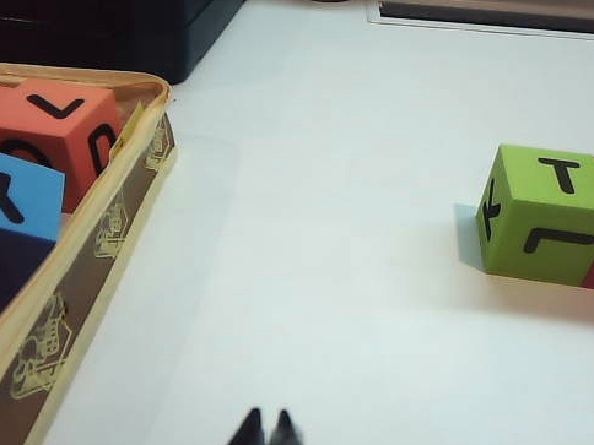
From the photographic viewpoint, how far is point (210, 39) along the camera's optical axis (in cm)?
48.9

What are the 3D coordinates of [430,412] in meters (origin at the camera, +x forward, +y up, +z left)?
(0.231, -0.079, -0.055)

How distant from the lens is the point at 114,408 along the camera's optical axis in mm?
229

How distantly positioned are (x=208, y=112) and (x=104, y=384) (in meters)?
0.231

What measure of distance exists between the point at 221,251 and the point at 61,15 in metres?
0.219

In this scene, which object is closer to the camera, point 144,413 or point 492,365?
point 144,413

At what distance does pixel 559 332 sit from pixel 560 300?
2.2cm

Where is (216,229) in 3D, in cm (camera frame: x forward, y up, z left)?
(31.4, -0.4, 4.5)

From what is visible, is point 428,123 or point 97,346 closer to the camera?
point 97,346

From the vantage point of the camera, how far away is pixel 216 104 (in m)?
0.422

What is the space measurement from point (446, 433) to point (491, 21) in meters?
0.499

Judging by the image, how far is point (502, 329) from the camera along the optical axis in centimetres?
26.6

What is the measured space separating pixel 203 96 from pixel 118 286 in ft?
0.656

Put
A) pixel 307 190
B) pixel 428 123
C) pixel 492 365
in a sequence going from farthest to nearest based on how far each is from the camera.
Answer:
1. pixel 428 123
2. pixel 307 190
3. pixel 492 365

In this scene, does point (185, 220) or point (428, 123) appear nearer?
point (185, 220)

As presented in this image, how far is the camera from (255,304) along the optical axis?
0.893ft

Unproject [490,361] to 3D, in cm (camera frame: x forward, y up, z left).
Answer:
(25.2, -6.3, -8.8)

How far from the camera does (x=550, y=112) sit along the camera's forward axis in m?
0.439

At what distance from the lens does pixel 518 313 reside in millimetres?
274

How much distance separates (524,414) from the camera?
0.232m

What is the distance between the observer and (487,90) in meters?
0.463

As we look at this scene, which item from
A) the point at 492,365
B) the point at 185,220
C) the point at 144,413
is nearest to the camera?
the point at 144,413

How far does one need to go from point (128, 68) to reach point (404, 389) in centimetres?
30.6
